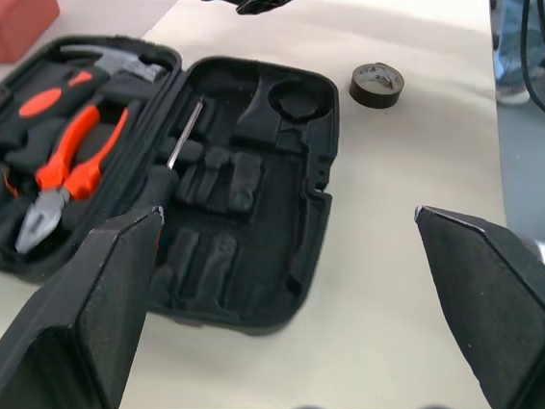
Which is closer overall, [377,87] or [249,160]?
[249,160]

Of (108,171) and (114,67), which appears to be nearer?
(108,171)

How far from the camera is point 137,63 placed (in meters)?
0.355

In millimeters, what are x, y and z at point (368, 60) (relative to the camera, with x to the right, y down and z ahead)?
(108, -164, 431)

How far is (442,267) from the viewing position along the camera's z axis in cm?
9.1

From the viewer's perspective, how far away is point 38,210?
9.85 inches

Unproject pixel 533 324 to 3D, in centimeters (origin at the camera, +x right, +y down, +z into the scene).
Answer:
(4.2, 2.0, 6.3)

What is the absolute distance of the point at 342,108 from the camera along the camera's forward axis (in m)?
0.378

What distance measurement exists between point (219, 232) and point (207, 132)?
3.89 inches

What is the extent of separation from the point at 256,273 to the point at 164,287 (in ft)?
0.195

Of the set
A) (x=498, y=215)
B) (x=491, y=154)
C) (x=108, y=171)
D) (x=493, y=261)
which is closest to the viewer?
(x=493, y=261)

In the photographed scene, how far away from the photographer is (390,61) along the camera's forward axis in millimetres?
433

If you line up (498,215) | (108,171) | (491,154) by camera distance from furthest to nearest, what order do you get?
1. (491,154)
2. (498,215)
3. (108,171)

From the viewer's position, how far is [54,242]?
0.243 m

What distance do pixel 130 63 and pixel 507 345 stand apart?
372mm

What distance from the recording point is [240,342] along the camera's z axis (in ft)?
0.768

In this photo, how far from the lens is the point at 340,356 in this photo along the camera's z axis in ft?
0.768

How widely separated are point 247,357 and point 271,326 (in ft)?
0.091

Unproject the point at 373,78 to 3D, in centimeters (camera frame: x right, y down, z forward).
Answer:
(10.3, -13.0, 39.2)

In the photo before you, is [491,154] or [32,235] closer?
[32,235]

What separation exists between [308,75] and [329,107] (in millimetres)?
39

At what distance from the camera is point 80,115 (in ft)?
0.986

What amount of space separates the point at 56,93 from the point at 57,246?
0.480ft
